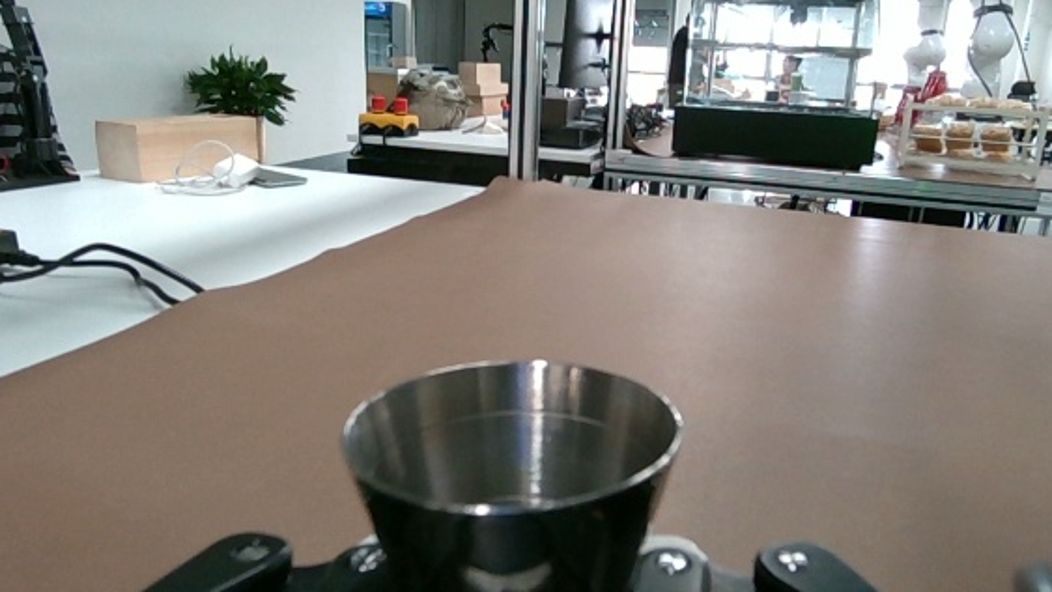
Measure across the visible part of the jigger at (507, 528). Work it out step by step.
Physical size ≈ 5.0 cm
Edge pixels: (374, 528), (647, 528)
Apparent size = 647 − 374 = 273 px
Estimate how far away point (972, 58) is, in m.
2.09
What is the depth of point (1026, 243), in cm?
99.1
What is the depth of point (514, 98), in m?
1.20
